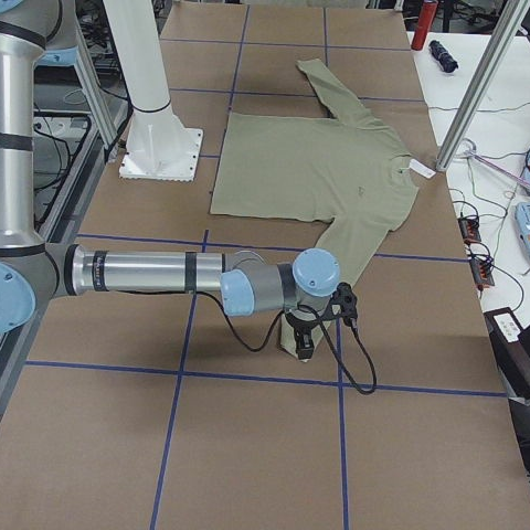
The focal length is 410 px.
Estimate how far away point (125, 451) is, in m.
0.917
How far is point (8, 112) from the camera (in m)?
0.550
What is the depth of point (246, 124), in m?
1.582
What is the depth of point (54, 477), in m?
0.887
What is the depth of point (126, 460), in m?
0.908
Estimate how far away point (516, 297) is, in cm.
124.8
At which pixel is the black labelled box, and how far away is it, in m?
(522, 380), 1.065 m
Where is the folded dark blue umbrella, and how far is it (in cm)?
(438, 52), 204.0 cm
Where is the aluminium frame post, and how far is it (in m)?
(511, 18), 1.020 m
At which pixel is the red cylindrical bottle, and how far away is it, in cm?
(426, 17), 197.8 cm
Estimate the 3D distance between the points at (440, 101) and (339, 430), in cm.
157.6
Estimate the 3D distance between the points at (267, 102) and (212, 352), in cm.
110.4
